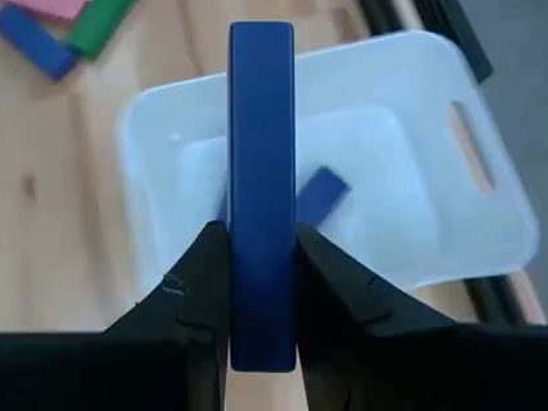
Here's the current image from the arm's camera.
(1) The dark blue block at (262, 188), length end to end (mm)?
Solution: 74 mm
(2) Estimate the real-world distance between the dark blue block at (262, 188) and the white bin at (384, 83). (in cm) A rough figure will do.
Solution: 22 cm
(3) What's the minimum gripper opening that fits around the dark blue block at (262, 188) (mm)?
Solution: 14 mm
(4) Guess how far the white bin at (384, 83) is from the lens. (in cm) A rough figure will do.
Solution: 28 cm
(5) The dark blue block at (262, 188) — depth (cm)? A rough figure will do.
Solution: 9 cm
